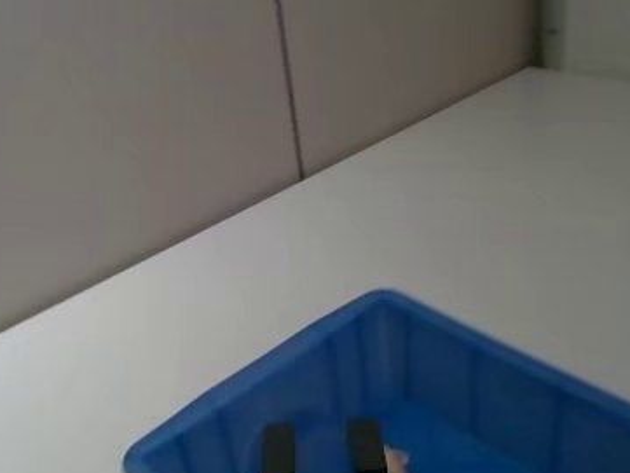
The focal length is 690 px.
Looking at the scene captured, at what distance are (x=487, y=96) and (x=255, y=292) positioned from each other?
478 mm

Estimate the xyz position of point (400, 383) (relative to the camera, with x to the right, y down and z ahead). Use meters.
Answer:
(0.050, 0.086, 0.412)

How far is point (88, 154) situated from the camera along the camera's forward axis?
53.8cm

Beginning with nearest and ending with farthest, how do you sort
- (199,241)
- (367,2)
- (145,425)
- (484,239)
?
(145,425) < (484,239) < (199,241) < (367,2)

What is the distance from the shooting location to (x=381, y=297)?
39.1cm

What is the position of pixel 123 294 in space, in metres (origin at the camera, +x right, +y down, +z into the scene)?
(-0.156, 0.047, 0.554)

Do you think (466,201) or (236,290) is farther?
(466,201)

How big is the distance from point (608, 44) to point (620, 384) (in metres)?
0.571

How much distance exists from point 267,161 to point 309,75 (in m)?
0.096

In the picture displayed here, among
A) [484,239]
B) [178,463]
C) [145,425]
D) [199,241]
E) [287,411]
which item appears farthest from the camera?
[199,241]

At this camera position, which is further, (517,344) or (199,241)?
(199,241)

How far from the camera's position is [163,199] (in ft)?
1.978

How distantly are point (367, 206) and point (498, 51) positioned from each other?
1.243ft

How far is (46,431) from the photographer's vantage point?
0.425 meters

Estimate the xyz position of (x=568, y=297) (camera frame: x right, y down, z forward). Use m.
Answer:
(0.179, 0.043, 0.496)

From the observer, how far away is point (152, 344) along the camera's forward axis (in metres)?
0.493

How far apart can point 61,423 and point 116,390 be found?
0.040m

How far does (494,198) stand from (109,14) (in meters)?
0.370

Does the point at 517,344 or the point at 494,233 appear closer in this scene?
the point at 517,344

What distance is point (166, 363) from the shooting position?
47.2cm

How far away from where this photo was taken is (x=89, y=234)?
1.841ft

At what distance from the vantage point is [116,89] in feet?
1.763

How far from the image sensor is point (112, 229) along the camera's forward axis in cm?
57.5
